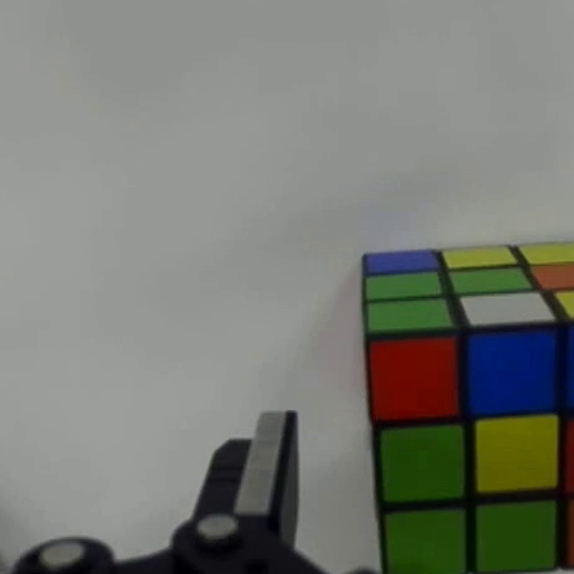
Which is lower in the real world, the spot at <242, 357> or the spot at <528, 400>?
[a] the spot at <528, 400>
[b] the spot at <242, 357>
[b]

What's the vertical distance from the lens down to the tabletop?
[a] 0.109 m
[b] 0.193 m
[b]

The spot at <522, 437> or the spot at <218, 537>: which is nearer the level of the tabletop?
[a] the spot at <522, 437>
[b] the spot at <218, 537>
[a]

